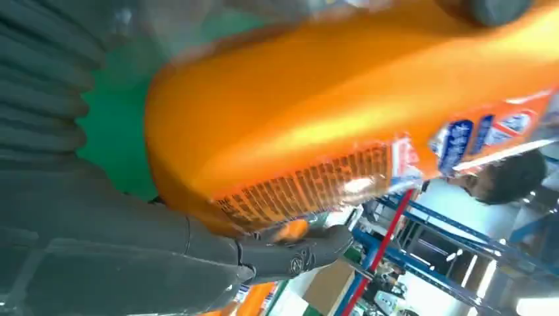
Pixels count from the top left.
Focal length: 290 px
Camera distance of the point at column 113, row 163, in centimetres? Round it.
It's about 25 centimetres away.
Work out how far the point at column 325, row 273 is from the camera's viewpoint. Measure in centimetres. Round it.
Its depth is about 125 centimetres.
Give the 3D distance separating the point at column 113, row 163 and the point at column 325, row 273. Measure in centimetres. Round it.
Roughly 116 centimetres.
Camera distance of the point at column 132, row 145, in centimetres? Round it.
That's 26 centimetres.
